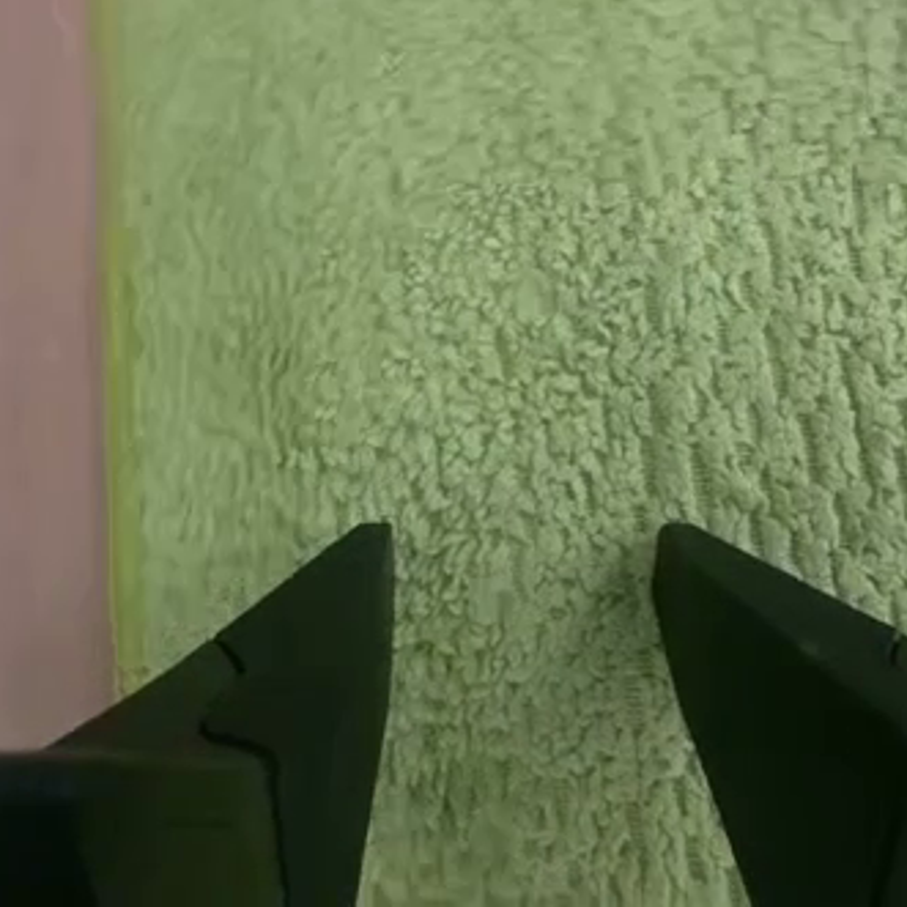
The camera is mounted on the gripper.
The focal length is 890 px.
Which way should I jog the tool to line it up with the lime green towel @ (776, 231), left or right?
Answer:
right
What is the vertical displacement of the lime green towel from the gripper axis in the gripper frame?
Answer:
up: 38 mm
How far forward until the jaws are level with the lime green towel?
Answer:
19 mm
